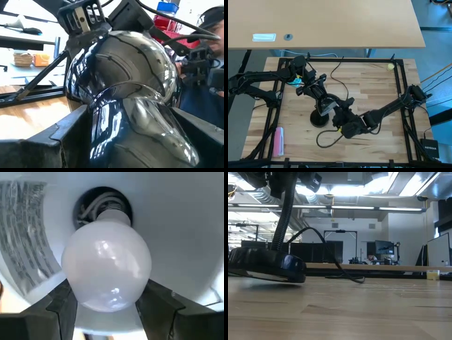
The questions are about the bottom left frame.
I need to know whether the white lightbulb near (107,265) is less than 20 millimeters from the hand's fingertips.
Nope.
